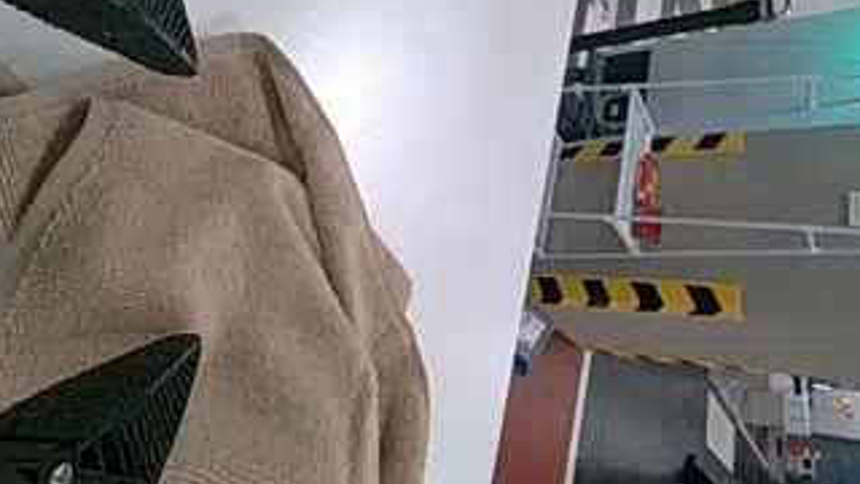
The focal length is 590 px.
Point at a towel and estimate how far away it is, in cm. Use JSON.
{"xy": [162, 192], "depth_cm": 24.8}
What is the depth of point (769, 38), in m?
2.415
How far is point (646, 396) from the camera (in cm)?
399.5
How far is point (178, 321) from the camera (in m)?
0.239
